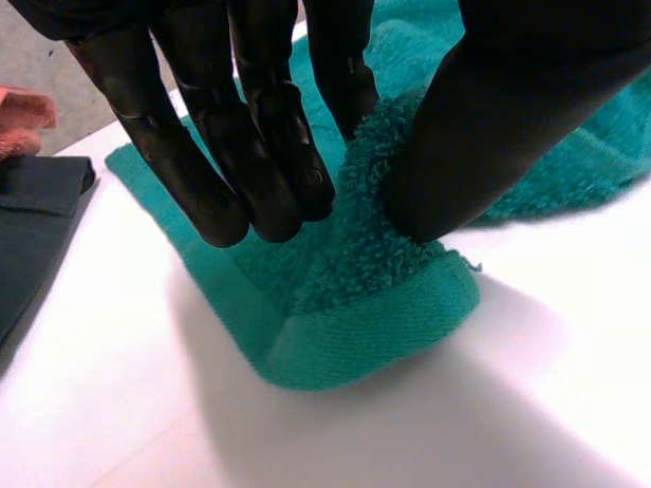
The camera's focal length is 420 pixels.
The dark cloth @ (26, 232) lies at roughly 9.0 in from the camera.
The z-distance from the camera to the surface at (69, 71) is 20.1 in.
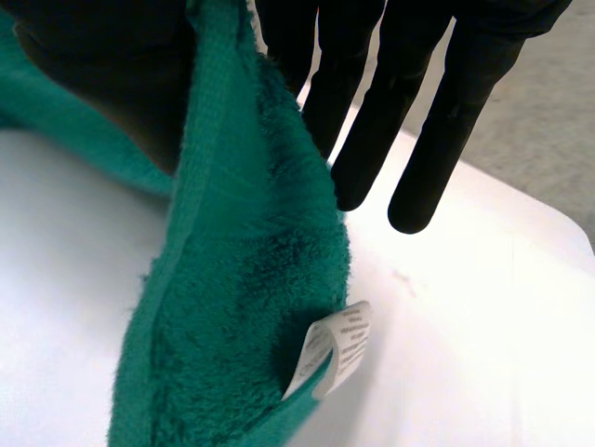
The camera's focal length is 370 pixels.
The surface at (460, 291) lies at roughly 13.7 in from the camera.
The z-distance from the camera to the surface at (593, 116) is 20.1 in.
